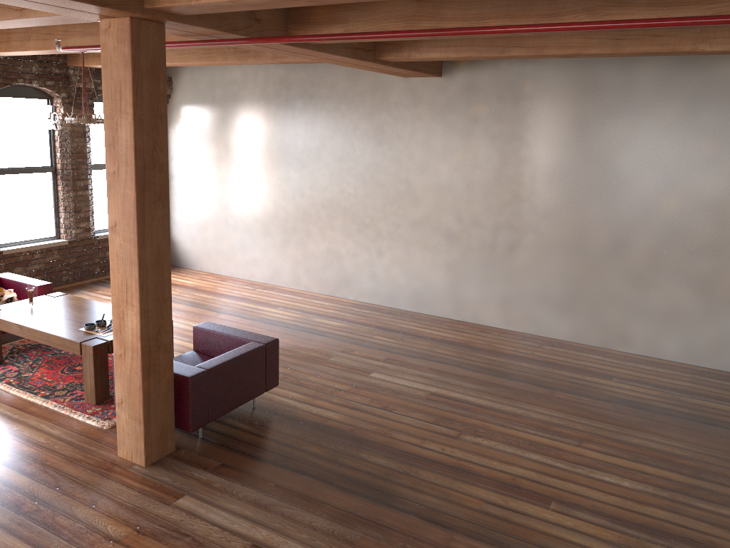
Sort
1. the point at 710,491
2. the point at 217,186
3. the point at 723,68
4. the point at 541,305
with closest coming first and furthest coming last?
the point at 710,491, the point at 723,68, the point at 541,305, the point at 217,186

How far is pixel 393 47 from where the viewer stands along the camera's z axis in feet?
20.6

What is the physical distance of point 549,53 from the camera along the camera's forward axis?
18.2 ft

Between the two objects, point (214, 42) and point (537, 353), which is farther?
point (537, 353)

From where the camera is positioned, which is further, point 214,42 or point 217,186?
point 217,186

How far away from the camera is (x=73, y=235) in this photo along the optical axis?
9208 millimetres

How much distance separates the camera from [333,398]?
5.78 meters

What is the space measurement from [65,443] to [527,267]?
5.29m

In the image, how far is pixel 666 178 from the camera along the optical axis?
6.80 metres

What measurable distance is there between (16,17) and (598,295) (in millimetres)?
6309

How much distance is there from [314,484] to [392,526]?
2.25 feet

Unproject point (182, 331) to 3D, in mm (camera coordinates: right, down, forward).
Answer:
(-2160, 1022, 7459)

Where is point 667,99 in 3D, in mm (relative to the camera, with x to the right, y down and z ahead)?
(3202, -1535, 6681)

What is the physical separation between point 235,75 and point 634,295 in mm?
6352

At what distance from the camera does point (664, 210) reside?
686cm

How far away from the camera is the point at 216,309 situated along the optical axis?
27.5ft

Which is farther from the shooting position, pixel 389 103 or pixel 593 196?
pixel 389 103

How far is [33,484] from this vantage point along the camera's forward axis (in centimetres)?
428

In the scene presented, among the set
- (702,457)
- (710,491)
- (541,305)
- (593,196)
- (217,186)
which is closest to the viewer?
(710,491)

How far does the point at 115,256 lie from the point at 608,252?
17.5ft

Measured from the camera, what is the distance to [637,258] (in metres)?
7.06

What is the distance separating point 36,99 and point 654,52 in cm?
773

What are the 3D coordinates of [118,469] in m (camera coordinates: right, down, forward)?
(-1.75, 1.60, 4.50)
